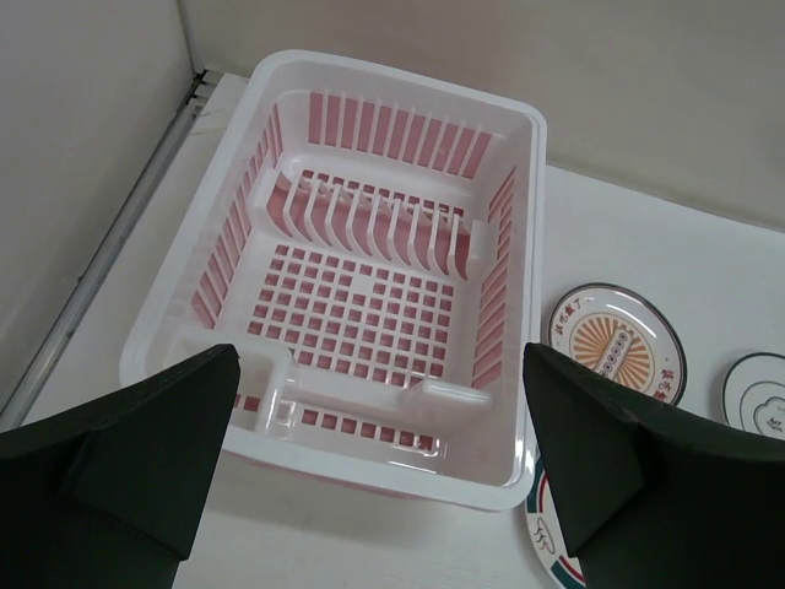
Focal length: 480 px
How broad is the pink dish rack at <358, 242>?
About 313 millimeters
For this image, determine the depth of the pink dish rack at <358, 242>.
About 558 millimeters
